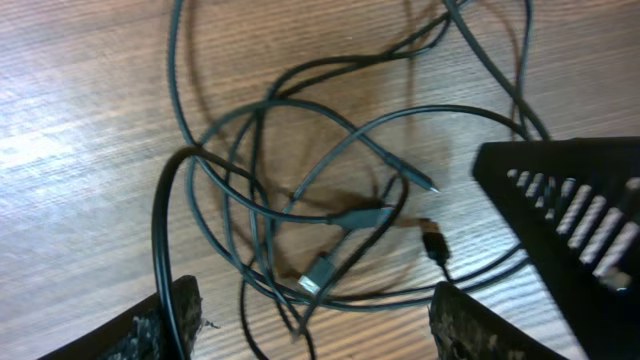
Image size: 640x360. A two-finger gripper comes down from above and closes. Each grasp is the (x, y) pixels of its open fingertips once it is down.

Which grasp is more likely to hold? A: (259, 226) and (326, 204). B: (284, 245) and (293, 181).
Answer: B

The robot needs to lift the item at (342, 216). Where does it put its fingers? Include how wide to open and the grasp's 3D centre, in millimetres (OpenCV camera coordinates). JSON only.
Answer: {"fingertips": [[275, 235], [290, 192]], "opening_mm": 28, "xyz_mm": [-23, 20, 195]}

